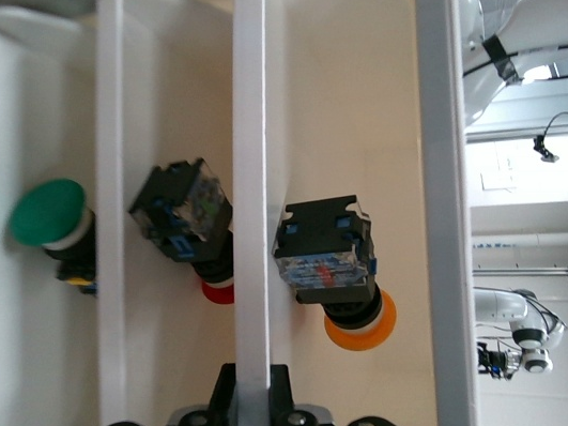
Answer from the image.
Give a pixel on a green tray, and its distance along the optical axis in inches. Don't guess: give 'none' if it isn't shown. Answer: none
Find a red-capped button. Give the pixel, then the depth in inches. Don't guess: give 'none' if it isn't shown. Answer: [195, 228], 7.3 inches
